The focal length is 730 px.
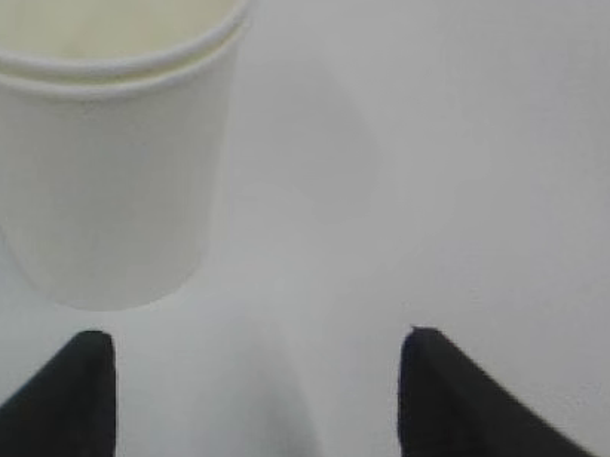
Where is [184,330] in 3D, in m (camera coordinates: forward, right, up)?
(0.176, -0.029, -0.025)

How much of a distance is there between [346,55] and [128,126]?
140 mm

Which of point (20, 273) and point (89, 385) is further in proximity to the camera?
point (20, 273)

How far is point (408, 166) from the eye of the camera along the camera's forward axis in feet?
0.736

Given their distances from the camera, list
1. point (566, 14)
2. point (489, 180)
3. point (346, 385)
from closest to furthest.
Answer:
point (346, 385), point (489, 180), point (566, 14)

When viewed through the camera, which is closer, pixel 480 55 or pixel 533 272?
pixel 533 272

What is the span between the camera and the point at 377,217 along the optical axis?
0.209 metres

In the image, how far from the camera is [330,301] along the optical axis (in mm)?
187

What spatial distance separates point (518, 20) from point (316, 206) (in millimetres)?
134

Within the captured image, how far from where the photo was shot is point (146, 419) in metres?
0.160

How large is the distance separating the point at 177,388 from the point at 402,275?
0.067 metres

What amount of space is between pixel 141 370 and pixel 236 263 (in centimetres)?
3.9

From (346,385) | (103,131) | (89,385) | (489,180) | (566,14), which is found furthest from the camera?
(566,14)

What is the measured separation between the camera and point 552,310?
0.635 feet

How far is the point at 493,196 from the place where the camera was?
8.65 inches

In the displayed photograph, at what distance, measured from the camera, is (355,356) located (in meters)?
0.177

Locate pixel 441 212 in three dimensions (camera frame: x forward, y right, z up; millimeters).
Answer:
(213, 39, 5)

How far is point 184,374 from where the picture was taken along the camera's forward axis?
168 millimetres

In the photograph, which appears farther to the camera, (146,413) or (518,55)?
(518,55)

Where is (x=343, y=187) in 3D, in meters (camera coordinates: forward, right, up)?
(0.215, 0.011, 0.012)

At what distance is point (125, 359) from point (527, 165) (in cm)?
13.5

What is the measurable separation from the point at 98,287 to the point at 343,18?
0.153 metres

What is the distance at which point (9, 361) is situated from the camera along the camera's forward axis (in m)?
0.165
